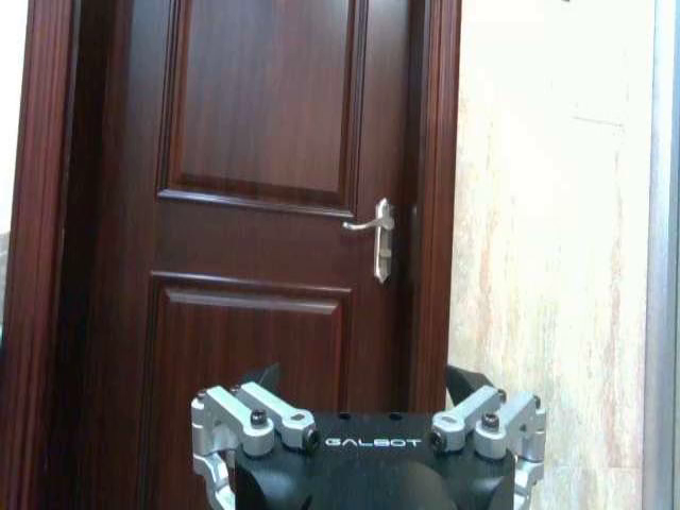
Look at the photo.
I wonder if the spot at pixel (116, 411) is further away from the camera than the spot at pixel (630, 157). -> nope
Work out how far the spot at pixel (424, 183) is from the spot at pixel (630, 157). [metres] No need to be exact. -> ~0.52 m
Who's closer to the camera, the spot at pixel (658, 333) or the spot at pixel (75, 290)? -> the spot at pixel (75, 290)
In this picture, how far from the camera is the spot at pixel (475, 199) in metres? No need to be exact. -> ~0.75 m
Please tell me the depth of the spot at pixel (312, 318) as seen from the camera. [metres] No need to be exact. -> ~0.78 m
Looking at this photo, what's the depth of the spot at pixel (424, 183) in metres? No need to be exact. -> ~0.73 m
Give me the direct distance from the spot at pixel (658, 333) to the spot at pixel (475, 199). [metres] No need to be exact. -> ~0.49 m
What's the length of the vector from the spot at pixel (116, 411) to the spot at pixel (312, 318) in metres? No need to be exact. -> ~0.43 m
